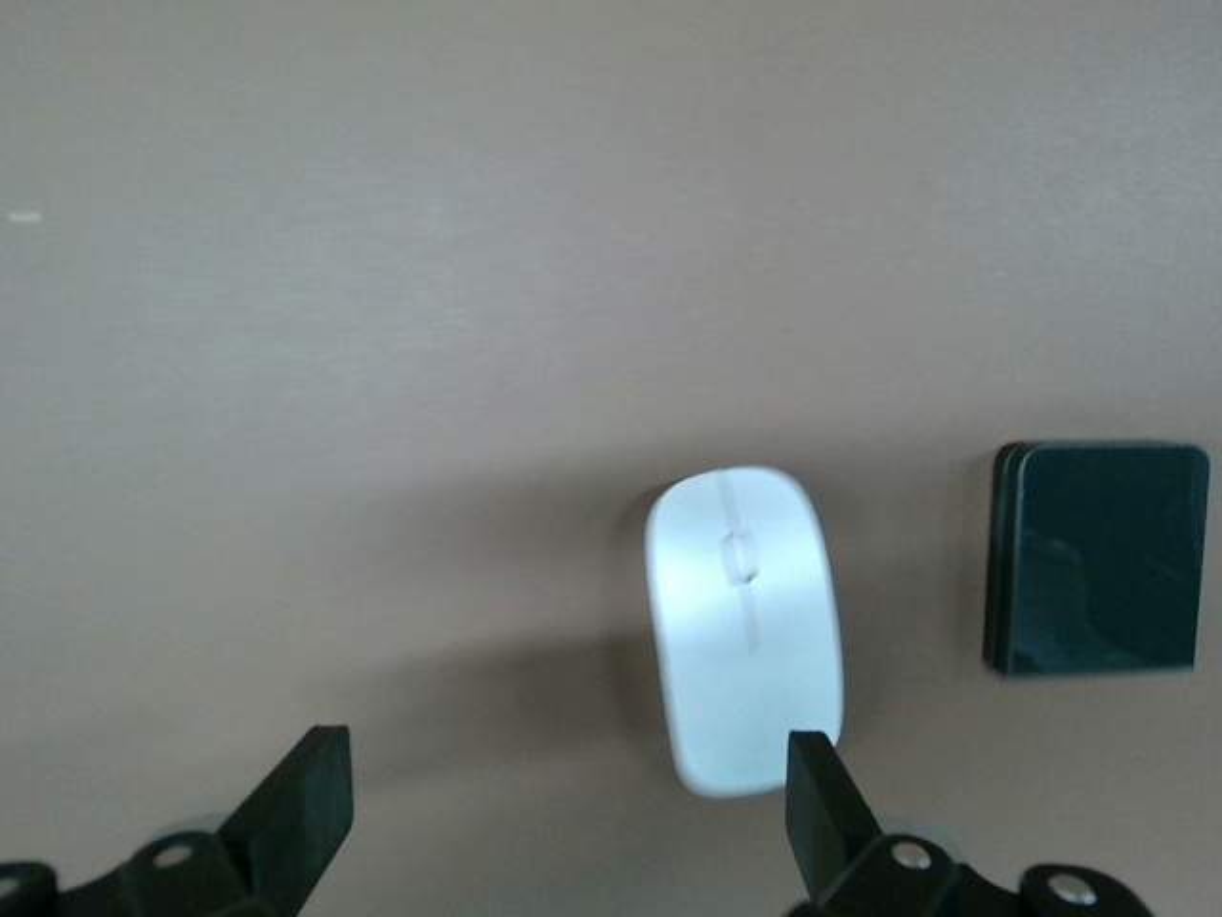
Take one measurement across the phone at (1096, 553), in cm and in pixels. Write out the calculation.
Physical size ≈ 8.1 cm
Edge pixels: (1092, 674), (1100, 443)
Size in pixels = √((1100 − 1092)² + (674 − 443)²) = 231 px
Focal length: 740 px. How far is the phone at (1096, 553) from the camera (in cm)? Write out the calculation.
Distance from the camera = focal length × physical size ÷ size in pixels = 740 × 8.1 ÷ 231 = 25.9 cm
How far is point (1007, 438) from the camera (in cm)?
25.8
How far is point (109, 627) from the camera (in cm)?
23.1
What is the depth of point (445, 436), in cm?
23.7
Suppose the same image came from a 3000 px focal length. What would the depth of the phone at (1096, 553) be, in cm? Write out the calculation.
Distance from the camera = focal length × physical size ÷ size in pixels = 3000 × 8.1 ÷ 231 = 105.2 cm
